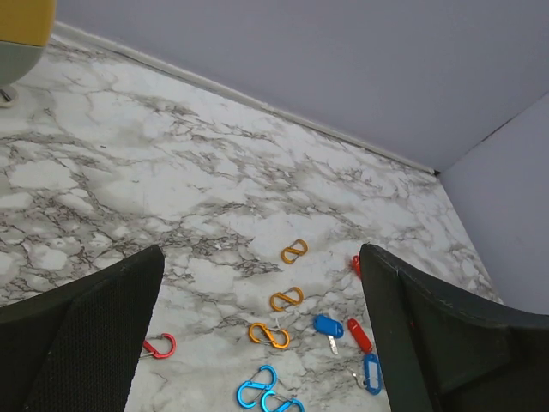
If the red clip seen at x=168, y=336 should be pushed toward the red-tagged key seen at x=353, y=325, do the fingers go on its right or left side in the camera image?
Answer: left
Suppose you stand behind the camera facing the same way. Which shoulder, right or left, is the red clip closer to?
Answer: left
